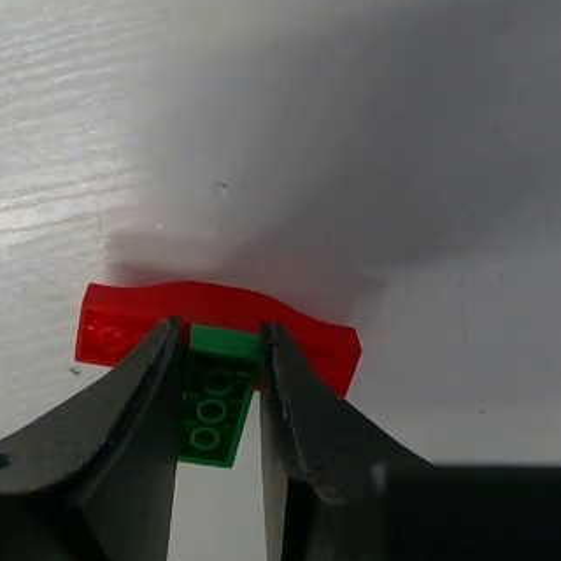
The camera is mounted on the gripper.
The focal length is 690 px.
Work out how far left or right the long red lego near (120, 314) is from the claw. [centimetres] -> 2.2 cm left.
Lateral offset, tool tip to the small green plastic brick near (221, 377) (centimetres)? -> 0.2 cm right.
